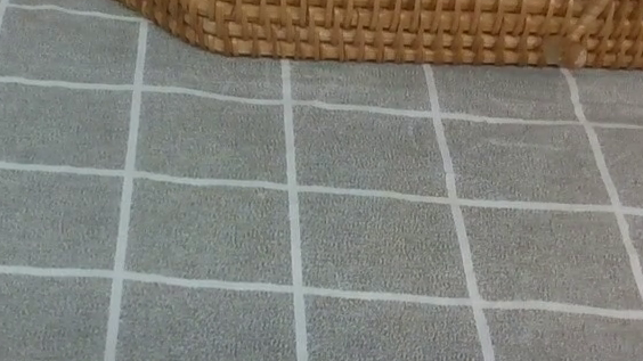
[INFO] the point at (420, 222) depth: 298 mm.
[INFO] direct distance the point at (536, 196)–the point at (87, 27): 152 mm.
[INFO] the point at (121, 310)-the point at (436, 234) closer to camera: The point at (121, 310).
